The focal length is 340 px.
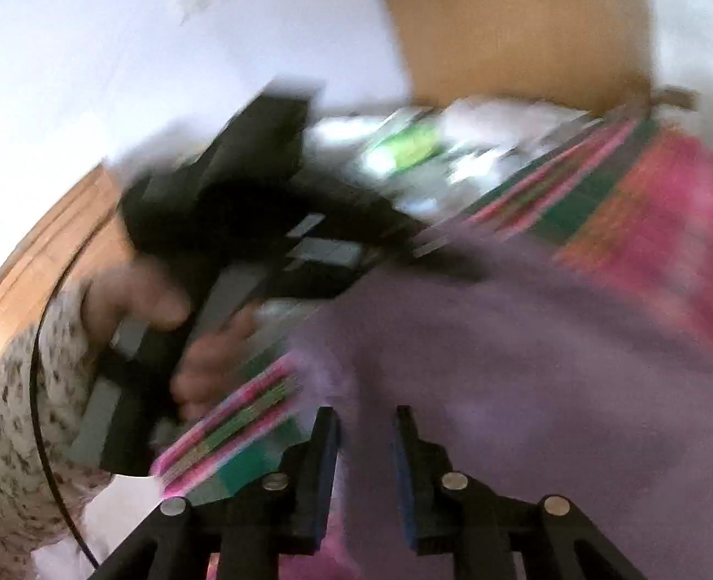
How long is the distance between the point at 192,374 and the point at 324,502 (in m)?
0.080

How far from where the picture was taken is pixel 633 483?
9.0 cm

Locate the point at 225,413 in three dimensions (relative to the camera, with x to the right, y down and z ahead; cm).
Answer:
(-8.2, 7.4, 18.7)

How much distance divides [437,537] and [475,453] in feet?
0.231

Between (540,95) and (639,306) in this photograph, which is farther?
(540,95)

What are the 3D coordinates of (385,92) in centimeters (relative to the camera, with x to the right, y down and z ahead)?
(10.5, -77.1, 115.0)

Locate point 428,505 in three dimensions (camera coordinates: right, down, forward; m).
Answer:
(0.017, 0.050, 0.067)

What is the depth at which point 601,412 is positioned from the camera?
0.118m

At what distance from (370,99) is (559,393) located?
126.9 cm

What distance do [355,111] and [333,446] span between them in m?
1.263

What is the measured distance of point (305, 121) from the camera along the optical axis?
4.96 inches

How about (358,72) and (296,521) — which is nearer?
(296,521)

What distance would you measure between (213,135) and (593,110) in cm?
107.9

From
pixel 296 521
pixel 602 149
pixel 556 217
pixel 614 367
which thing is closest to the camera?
pixel 296 521

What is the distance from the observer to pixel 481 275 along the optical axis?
0.177 meters

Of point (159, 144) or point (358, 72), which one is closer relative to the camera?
point (159, 144)

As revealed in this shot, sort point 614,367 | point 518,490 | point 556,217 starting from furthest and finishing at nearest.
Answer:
1. point 556,217
2. point 614,367
3. point 518,490

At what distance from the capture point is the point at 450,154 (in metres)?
0.613

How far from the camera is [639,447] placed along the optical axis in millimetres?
100

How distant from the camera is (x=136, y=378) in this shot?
11.1 cm

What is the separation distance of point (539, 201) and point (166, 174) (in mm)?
259

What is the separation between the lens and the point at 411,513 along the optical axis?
66mm

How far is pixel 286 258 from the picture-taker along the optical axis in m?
0.153
